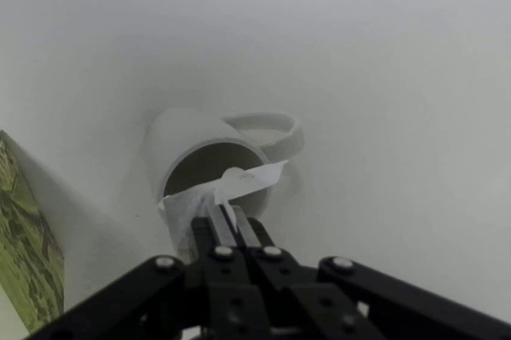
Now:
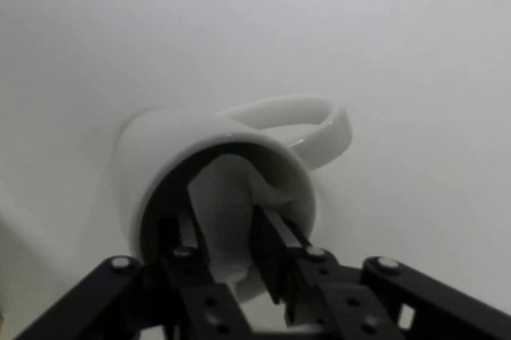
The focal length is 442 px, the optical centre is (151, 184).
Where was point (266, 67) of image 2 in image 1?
[254, 76]
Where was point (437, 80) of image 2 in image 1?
[380, 81]
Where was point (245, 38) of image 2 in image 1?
[239, 56]
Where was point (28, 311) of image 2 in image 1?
[81, 252]
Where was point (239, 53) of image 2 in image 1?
[235, 66]
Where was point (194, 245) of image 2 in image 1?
on the gripper
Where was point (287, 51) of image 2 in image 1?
[269, 64]
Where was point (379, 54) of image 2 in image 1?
[337, 64]
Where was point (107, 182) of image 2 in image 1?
[139, 160]
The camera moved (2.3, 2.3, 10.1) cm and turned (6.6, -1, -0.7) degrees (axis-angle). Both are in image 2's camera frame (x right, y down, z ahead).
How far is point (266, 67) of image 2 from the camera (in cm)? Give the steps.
Match in image 1: (254, 76)
Lens distortion: small
Without the rotation = (254, 76) rotated by (-6.6, 1, 0.7) degrees = (261, 130)
Disparity in y = 130 − 67 = 63 px
Pixels from centre = 130 − 184 = -54 px
Depth = (focal length × move down − pixels from centre × move ahead) / disparity = (442 × 2.3 − (-54) × 10.1) / 63 = (1016.6 − (-545.4)) / 63 = 1562 / 63 = 24.8 cm
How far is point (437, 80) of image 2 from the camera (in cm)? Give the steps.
Match in image 1: (380, 81)
Lens distortion: small
Without the rotation = (380, 81) rotated by (-6.6, 1, 0.7) degrees = (386, 136)
Disparity in y = 136 − 80 = 56 px
Pixels from centre = 136 − 184 = -48 px
Depth = (focal length × move down − pixels from centre × move ahead) / disparity = (442 × 2.3 − (-48) × 10.1) / 56 = (1016.6 − (-484.8)) / 56 = 1501.4 / 56 = 26.8 cm
